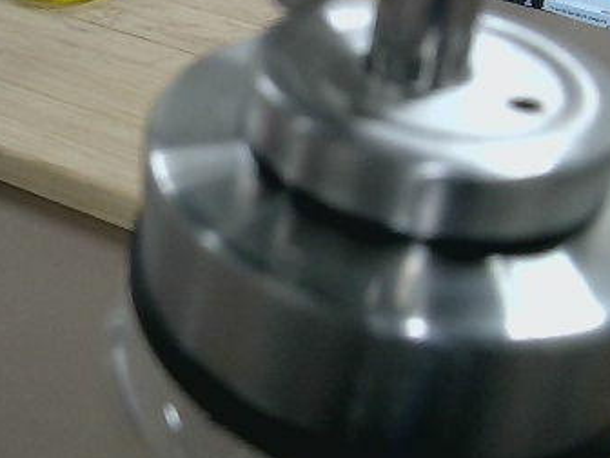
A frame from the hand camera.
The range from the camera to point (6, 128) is 32 cm.
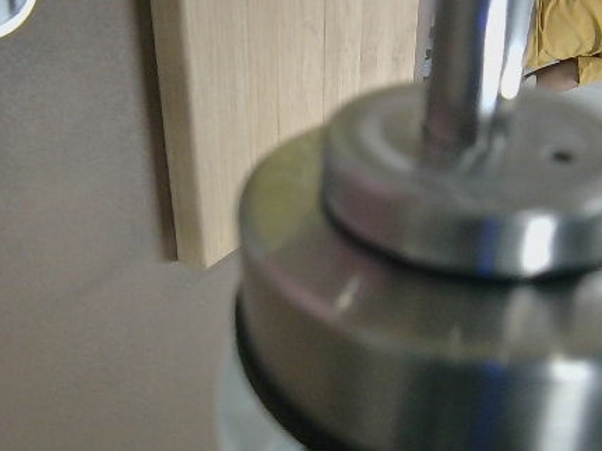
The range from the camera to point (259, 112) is 31 cm.
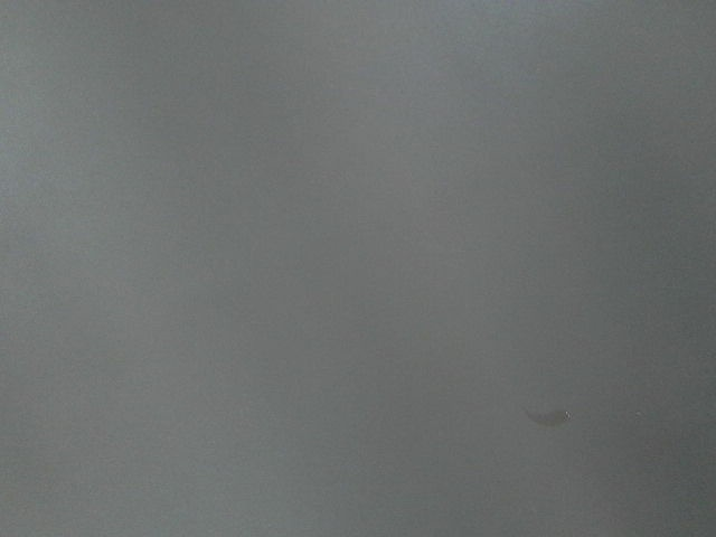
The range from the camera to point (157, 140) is 39 cm.
